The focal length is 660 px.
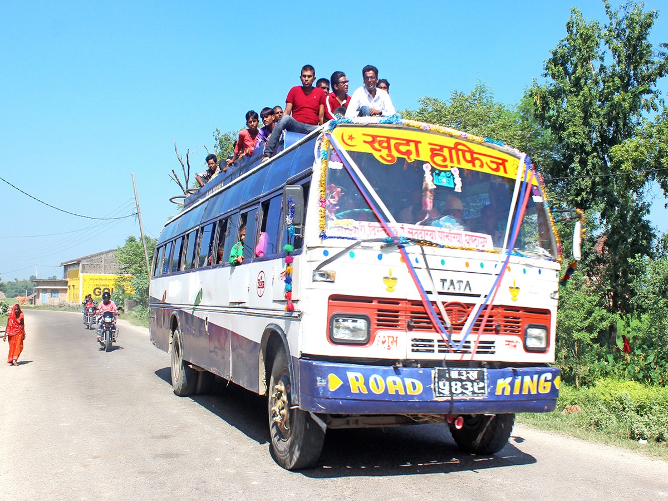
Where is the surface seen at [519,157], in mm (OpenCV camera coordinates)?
(1760, -887, 6276)

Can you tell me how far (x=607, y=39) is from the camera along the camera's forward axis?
1954cm

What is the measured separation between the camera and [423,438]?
24.0 ft

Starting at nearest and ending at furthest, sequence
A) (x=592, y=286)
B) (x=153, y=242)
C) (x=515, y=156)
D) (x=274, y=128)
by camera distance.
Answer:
(x=515, y=156) → (x=274, y=128) → (x=592, y=286) → (x=153, y=242)

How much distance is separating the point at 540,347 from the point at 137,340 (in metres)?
20.6

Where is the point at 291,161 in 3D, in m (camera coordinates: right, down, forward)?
(-0.41, -0.86, 6.35)

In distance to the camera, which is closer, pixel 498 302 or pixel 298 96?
pixel 498 302

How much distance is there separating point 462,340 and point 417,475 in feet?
4.20

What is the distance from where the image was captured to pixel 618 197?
721 inches

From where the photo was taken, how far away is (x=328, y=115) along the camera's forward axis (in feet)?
28.8

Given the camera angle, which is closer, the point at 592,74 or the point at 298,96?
the point at 298,96

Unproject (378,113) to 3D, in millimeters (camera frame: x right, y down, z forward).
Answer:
(506, -1571, 7528)

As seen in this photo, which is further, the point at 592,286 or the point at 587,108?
the point at 587,108

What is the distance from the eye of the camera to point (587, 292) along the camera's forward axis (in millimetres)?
12320

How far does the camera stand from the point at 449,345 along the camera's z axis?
17.4 feet

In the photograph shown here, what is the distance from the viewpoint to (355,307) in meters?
5.11

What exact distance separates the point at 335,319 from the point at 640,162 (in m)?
14.0

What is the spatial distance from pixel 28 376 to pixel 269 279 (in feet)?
30.5

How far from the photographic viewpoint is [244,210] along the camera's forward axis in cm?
767

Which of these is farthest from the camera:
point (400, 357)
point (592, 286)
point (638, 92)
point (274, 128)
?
point (638, 92)

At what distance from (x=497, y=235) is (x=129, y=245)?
51.9 m

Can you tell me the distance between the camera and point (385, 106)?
27.9ft

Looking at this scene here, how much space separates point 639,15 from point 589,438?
1576cm
